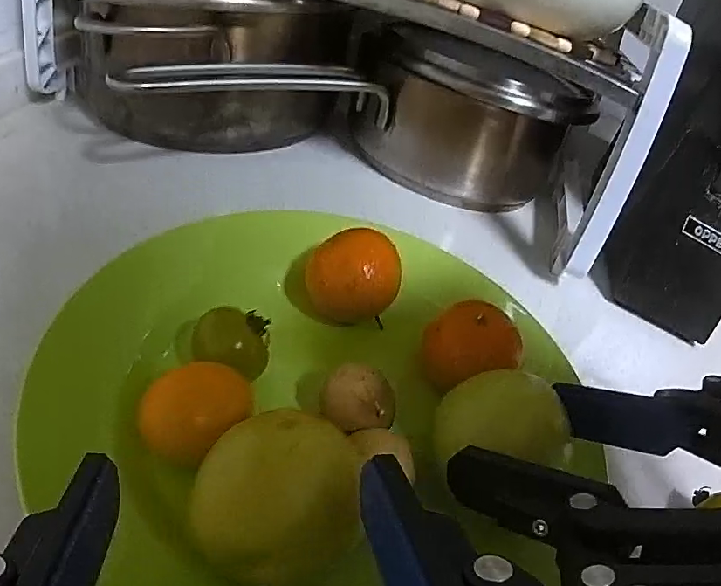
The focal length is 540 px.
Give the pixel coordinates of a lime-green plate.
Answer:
(87, 365)

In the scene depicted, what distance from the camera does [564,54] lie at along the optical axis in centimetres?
23.8

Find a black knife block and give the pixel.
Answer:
(717,225)

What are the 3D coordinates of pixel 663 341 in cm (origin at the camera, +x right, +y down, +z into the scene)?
(19.6, 2.6, 30.2)

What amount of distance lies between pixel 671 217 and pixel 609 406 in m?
0.168

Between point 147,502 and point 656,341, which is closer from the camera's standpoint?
point 147,502

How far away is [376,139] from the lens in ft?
1.119

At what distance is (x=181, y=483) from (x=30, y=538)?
0.088 meters

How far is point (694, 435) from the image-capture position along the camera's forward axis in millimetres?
148

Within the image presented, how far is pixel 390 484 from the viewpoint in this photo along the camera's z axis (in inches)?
4.02

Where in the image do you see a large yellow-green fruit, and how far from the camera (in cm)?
[277, 500], 11.7 cm

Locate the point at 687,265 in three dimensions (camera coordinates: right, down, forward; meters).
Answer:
(0.202, -0.020, 0.285)

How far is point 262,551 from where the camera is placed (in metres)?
0.118

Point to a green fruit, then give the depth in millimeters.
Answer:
(499, 417), 160 millimeters

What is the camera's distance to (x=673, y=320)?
30.4cm

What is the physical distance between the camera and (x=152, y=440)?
14.9 cm

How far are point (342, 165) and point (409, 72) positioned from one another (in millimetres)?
82

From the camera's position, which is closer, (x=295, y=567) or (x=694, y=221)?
(x=295, y=567)

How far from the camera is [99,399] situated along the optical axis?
0.536ft

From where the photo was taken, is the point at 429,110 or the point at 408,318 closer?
the point at 408,318

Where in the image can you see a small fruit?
(713, 500)

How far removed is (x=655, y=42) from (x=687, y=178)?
87 mm
